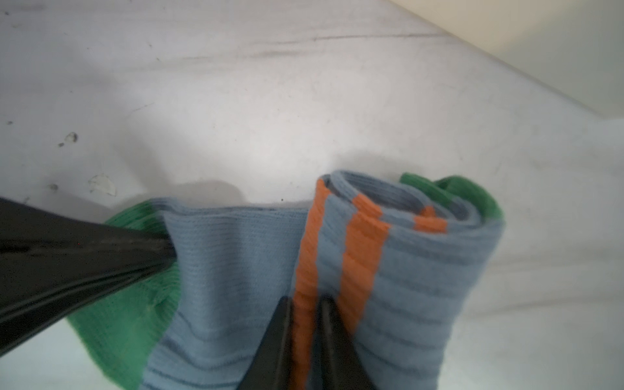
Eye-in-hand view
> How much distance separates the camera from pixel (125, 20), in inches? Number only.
3.8
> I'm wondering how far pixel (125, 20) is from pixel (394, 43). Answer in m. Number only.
0.122
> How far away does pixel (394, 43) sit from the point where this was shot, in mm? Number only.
100
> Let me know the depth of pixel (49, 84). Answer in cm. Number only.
9.8
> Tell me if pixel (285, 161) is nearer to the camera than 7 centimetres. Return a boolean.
False
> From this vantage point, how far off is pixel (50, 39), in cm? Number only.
9.7
